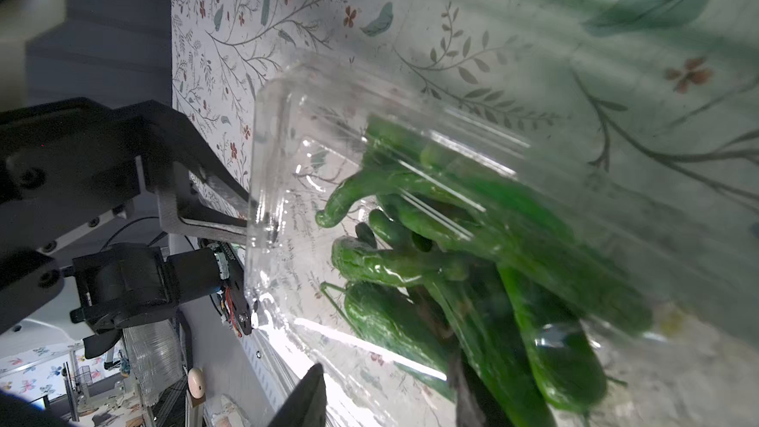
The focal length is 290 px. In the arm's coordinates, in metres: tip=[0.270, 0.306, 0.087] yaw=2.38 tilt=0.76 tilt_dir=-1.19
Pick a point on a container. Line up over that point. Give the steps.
Container: pixel (626, 392)
Going straight down, the gripper lands at: (493, 298)
Offset right in the image ≈ 0.059 m
Offset up in the image ≈ -0.021 m
Image right, in the arm's axes = (cos(yaw), sin(yaw)) = (cos(2.38), sin(2.38)) = (-0.724, 0.690)
Image up, in the arm's axes = (-sin(yaw), cos(yaw)) = (-0.690, -0.724)
Move = offset right × image right + offset up × image up = 0.059 × (-0.724, 0.690) + (-0.021) × (-0.690, -0.724) = (-0.028, 0.056) m
New position = tip + move = (0.270, 0.306) + (-0.028, 0.056) = (0.242, 0.362) m
Distance to move = √((-0.028)² + 0.056²) = 0.063 m
Lined up already (within 0.02 m)? 0.063 ≥ 0.02, so no
